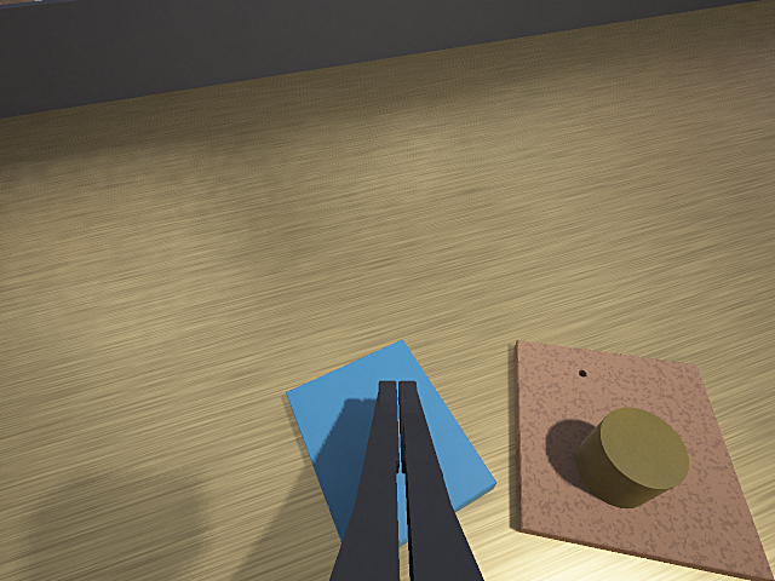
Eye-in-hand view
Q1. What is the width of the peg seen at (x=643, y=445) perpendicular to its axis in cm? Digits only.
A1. 3.2

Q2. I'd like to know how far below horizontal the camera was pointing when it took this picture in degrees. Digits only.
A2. 49

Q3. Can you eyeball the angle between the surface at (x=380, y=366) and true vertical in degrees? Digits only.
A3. 90

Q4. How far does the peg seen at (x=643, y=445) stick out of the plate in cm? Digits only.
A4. 3.0

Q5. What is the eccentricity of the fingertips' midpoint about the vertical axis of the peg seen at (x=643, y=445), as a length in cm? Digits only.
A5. 10.0

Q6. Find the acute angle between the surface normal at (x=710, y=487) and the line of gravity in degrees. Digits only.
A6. 0

